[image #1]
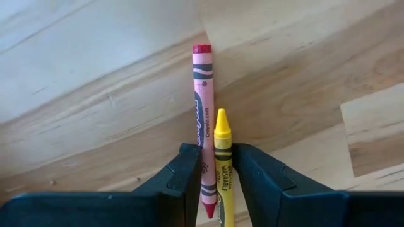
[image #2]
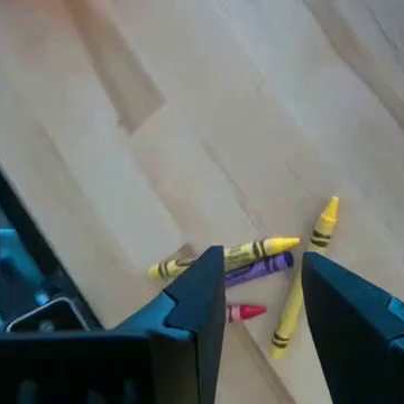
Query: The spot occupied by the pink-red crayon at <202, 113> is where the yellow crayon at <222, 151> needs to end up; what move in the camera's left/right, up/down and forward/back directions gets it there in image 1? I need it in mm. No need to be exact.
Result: Left by 9 millimeters, up by 17 millimeters and back by 4 millimeters.
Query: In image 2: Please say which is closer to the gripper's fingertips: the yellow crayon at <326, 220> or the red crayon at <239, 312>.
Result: The yellow crayon.
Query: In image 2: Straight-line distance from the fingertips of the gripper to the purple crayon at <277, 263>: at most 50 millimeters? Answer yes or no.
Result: No.
